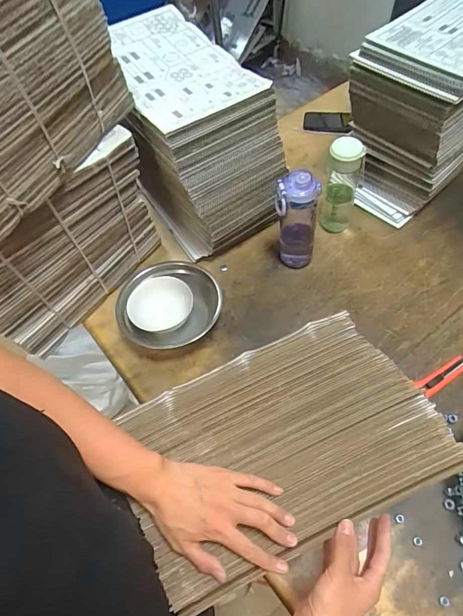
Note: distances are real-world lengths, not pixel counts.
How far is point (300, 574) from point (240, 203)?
27.84 inches

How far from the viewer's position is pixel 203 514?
375mm

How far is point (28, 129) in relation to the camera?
0.582 m

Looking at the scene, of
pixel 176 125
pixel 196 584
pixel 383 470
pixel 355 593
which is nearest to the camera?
pixel 355 593

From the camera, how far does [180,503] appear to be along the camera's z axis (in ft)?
1.257

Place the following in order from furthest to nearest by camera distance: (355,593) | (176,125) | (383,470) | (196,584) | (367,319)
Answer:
(367,319) → (176,125) → (383,470) → (196,584) → (355,593)

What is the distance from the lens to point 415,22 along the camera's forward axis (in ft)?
2.757

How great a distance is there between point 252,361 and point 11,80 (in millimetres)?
466

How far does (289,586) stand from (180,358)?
18.08 inches

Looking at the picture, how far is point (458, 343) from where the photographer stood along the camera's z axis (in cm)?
73.4

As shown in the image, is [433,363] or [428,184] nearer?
[433,363]

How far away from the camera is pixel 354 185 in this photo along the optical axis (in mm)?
918

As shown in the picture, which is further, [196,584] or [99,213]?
[99,213]

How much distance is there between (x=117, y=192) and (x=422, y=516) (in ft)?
2.610

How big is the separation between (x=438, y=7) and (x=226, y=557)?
1.130m

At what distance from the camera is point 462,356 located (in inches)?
27.57

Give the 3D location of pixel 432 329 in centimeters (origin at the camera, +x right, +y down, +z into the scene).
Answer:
(42.2, 4.7, 75.8)

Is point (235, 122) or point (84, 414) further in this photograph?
point (235, 122)

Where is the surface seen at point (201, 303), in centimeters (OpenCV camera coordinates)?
(-6.3, -0.4, 84.3)

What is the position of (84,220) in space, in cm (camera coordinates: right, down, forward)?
(-26.4, -15.1, 74.7)

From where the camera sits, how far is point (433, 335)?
75.0 cm

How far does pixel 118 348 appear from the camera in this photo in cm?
81.8

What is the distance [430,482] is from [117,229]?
72.2cm
